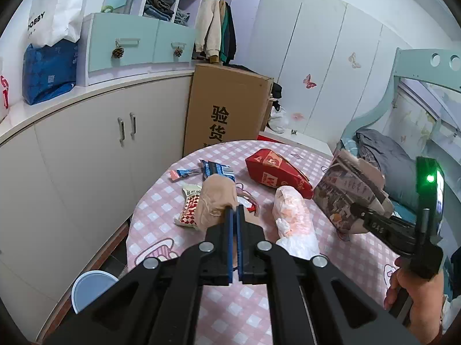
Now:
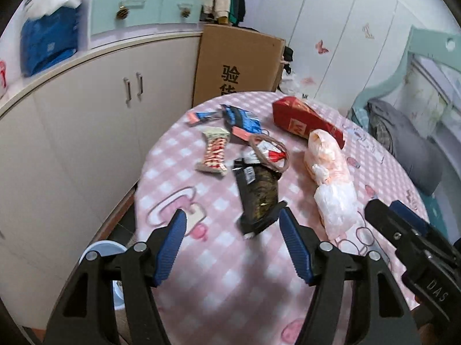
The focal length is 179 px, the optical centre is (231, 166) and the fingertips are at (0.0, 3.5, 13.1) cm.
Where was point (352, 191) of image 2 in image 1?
[312, 241]
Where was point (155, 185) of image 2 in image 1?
[141, 235]
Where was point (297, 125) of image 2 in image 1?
[269, 178]
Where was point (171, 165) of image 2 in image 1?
[155, 218]
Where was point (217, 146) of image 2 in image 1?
[193, 203]
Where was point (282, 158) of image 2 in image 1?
[252, 211]
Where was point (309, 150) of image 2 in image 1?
[275, 204]
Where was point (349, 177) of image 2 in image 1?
[311, 228]
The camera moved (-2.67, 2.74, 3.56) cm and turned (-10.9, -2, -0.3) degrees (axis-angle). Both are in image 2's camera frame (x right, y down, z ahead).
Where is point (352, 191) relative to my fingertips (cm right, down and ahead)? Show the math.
Same point in image 1: (312, 241)
Lens distortion: too large to triangulate
Estimated depth ~ 15.5 cm
Right of the camera ~ 12.7 cm
Down from the camera ~ 2.7 cm
From the fingertips = (right, down, depth) - fingertips = (12.7, 2.7, 15.5) - (0.0, 3.5, 13.1) = (12.7, -0.8, 2.4) cm
Between the fingers? no
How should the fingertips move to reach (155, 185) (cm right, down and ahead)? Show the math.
Same point in image 1: (141, 235)
Lens distortion: too large to triangulate
Estimated depth ~ 16.1 cm
Right of the camera ~ -7.4 cm
Down from the camera ~ 1.9 cm
From the fingertips = (right, down, depth) - fingertips = (-7.4, 1.9, 16.1) - (0.0, 3.5, 13.1) = (-7.4, -1.6, 3.0) cm
Between the fingers? no
